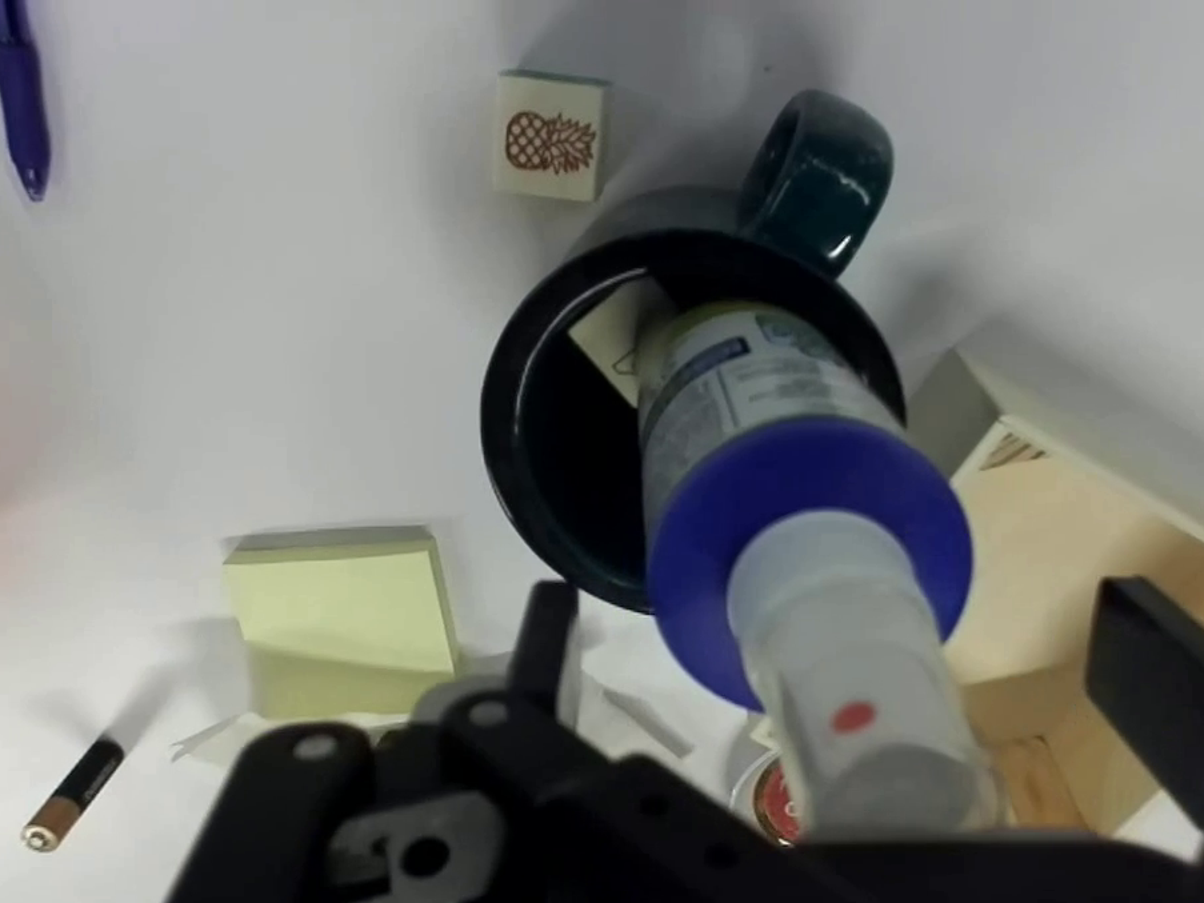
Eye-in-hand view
Distance (the small pineapple-stamped block at [550, 140], the dark green mug at [556, 466]) (mm): 91
the small pineapple-stamped block at [550, 140]_width (mm): 31
